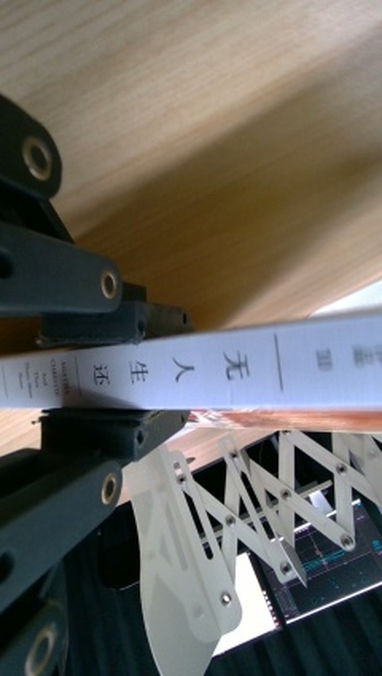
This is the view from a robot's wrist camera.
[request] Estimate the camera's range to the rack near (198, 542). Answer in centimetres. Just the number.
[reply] 32.5
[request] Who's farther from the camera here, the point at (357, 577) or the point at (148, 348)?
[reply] point at (357, 577)
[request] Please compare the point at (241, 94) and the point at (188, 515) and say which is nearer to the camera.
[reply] point at (241, 94)
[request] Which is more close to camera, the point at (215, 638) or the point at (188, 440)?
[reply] point at (215, 638)
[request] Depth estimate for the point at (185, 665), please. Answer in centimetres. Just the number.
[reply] 28.1
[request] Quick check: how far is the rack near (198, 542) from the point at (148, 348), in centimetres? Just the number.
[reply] 31.3
